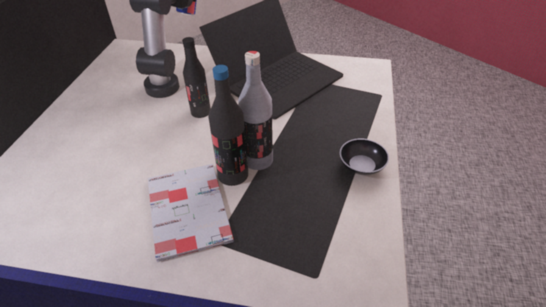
[request] What's the distance from my viewpoint to the surface at <512, 152>? Roughly is fine.
[reply] ~230 cm
[request] Tell me the distance from the viewpoint to the surface at <308, 91>. Roughly is fine.
[reply] ~121 cm
[request] Give the 3D distance separating the book at pixel <187, 212> and the surface at <230, 169>. Roughly is fine.
[reply] ~14 cm
[request] Depth estimate for the bowl at pixel <364, 156>, please. Roughly is fine.
[reply] ~101 cm
[request] If I drew a straight line from the surface at <302, 81> to the bowl at pixel <364, 156>, how long would it be? Roughly is fine.
[reply] ~36 cm
[request] Between the surface at <111, 92> and the surface at <244, 163>, what's closest to the camera?
[reply] the surface at <244, 163>
[request] Which is nearer to us in this shot, the surface at <224, 54> or the surface at <230, 169>?
[reply] the surface at <230, 169>
